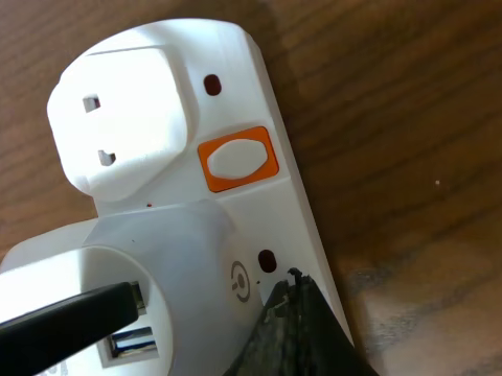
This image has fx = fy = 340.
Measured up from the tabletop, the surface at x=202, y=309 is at 2.1 inches.
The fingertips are 1.1 inches off the tabletop.
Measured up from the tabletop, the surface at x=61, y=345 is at 2.9 inches.
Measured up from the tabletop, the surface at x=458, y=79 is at 0.0 inches.
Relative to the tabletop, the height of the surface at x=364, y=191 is 0.0 inches.
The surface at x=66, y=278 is 2.3 inches above the tabletop.
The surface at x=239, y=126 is 0.8 inches above the tabletop.
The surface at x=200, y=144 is 1.0 inches above the tabletop.
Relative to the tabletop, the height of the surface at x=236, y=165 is 0.9 inches.
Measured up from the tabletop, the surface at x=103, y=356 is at 2.3 inches.
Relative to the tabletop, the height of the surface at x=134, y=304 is 2.3 inches.
